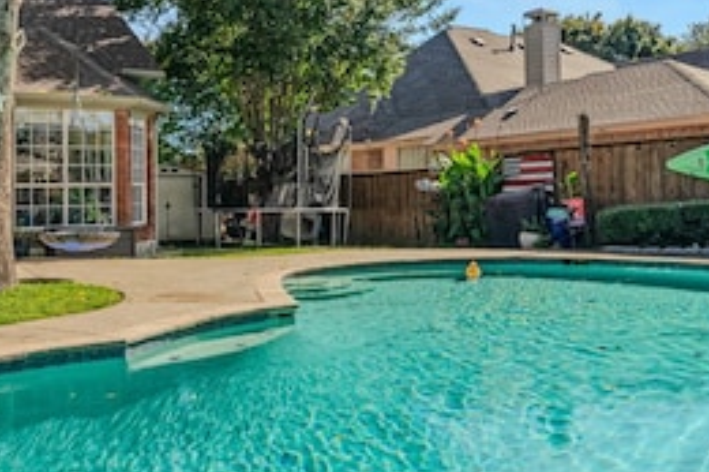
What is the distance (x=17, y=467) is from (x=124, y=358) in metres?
2.26

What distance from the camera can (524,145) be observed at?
72.6 ft

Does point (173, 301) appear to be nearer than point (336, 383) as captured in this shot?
No

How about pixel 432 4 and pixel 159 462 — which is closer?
pixel 159 462

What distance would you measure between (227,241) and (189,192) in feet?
6.79

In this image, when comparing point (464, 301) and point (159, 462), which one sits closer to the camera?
point (159, 462)

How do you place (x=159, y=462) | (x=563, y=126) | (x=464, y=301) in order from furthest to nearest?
(x=563, y=126)
(x=464, y=301)
(x=159, y=462)

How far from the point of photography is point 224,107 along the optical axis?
69.8 ft

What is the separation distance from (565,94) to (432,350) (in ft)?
55.3

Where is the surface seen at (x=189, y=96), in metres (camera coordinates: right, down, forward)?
(-4.10, -3.42, 20.34)

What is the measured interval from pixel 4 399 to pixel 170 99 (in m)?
15.6

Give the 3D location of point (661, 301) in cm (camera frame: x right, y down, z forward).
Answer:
(365, 79, 1069)

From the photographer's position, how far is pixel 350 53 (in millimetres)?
19070

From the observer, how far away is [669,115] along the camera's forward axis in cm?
1980

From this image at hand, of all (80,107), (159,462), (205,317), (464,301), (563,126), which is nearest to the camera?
(159,462)

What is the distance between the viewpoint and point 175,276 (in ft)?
38.6

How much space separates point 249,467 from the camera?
455cm

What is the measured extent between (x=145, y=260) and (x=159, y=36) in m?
6.71

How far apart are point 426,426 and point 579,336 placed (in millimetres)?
3395

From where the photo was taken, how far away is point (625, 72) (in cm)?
2279

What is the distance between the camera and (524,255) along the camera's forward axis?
14.9 metres

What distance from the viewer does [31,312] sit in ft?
25.5

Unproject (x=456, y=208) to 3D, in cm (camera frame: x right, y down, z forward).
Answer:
(213, -60, 1861)
